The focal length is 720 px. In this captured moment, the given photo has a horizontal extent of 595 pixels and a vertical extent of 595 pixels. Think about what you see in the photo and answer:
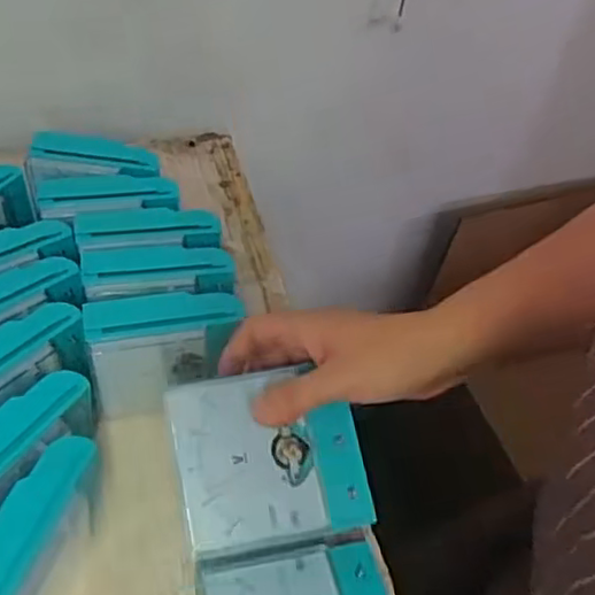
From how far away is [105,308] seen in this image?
0.492 metres

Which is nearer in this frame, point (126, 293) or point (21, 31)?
point (126, 293)

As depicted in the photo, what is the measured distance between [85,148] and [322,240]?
52.8cm

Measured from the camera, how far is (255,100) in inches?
33.64

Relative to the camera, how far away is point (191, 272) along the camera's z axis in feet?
1.720

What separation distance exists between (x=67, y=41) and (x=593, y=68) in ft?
2.264

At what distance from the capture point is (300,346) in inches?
17.90

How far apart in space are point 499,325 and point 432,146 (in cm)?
64.2

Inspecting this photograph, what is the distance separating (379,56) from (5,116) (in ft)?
1.444

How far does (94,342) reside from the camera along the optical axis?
0.475 m

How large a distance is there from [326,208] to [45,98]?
17.80 inches

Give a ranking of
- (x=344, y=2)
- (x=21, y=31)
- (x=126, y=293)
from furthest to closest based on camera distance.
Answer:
(x=344, y=2)
(x=21, y=31)
(x=126, y=293)

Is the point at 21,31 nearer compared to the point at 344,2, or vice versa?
the point at 21,31

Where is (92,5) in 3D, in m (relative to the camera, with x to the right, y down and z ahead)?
(-0.193, -0.277, 0.645)

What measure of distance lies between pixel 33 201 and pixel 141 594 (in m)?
0.311

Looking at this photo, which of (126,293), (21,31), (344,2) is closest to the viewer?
(126,293)

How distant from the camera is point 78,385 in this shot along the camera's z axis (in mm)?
455

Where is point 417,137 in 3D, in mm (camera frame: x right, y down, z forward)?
(158, -220, 998)

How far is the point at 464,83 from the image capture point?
0.959 meters

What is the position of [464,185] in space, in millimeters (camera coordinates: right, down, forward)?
(237, -165, 1082)

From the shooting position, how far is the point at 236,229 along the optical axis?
69.1 centimetres

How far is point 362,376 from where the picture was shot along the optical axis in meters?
0.423
